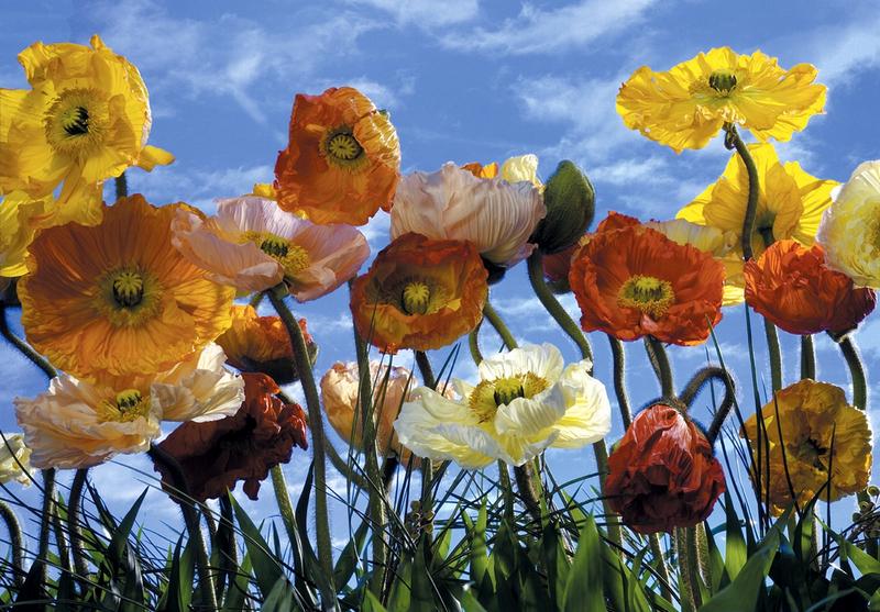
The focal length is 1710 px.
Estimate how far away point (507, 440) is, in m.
0.567
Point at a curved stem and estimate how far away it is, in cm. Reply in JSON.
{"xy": [315, 431], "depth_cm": 58.6}
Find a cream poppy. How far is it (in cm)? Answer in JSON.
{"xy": [508, 410], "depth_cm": 56.3}
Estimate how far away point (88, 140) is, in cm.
63.0
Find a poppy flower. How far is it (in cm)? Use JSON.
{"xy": [122, 410], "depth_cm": 61.5}
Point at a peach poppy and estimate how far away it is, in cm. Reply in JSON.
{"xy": [119, 296], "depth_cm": 62.1}
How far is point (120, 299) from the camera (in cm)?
62.0
